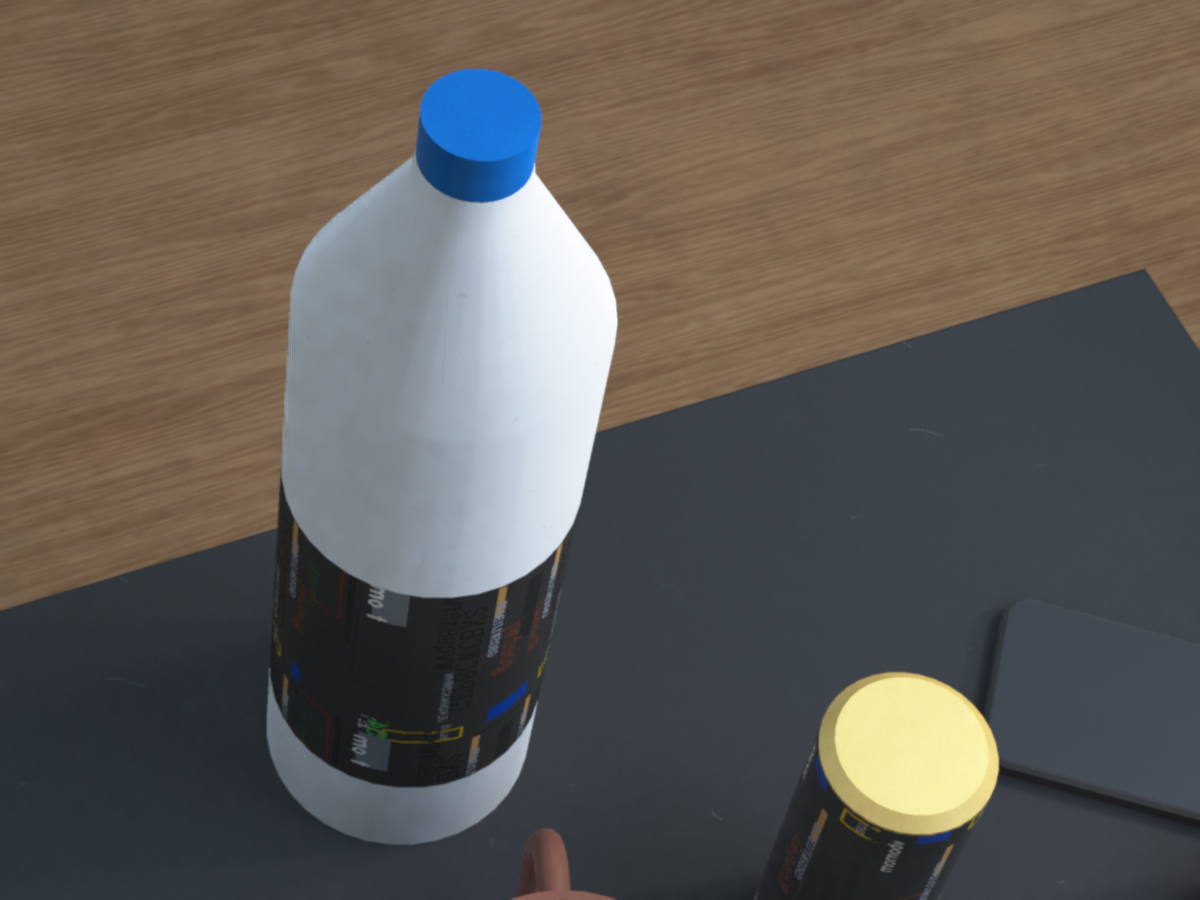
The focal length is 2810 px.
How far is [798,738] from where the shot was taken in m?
0.96

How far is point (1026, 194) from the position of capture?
2325 mm

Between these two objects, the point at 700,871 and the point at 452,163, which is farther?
the point at 700,871

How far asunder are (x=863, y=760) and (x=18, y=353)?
1.41 metres

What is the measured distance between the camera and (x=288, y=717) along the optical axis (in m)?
0.89

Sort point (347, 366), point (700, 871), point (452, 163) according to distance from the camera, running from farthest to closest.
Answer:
point (700, 871) > point (347, 366) > point (452, 163)

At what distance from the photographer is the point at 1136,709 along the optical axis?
3.199 feet

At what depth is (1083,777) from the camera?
957mm

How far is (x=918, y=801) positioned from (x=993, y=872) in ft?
0.50

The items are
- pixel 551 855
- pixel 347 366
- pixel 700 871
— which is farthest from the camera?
pixel 700 871

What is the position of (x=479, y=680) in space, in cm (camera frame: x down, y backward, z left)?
(6.9, -84.0, 3.6)

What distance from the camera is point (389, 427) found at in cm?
72.9

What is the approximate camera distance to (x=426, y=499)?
752 mm

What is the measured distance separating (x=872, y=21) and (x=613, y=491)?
1476mm

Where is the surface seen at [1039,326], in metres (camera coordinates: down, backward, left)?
(-0.047, -1.077, -0.169)

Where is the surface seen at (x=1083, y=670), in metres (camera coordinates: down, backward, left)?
(0.077, -0.981, -0.169)

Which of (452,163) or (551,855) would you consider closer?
(452,163)

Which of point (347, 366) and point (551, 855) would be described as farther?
point (551, 855)

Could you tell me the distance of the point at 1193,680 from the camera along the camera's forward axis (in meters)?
0.98

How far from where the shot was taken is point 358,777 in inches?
34.87

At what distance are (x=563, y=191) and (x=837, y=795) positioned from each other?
1.50 metres

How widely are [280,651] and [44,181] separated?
140.3 centimetres

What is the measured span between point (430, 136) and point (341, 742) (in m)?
0.26
